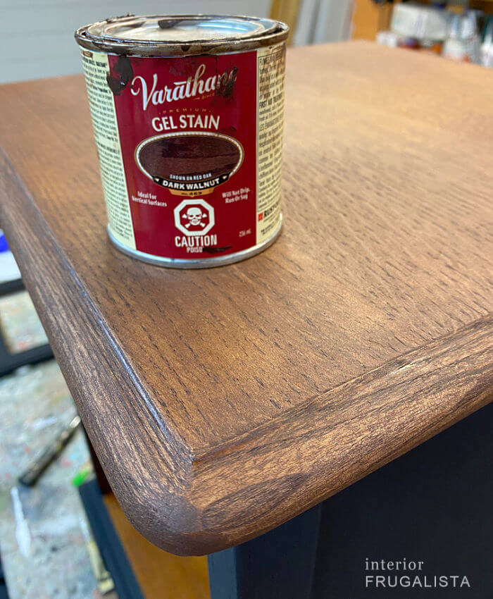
> What does the metal can lid measure lengthwise, in centimeters? Answer in a sentence.
It comes to about 7.6 centimeters.
> Is the width of the stain can located at (187, 133) above 10 centimeters?
Nope.
> Depth reading at the metal can lid, in centimeters? Answer in a sentence.
The camera is 28.0 centimeters from the metal can lid.
> Depth reading at the stain can located at (187, 133), in centimeters? Tell me briefly.
About 26.0 centimeters.
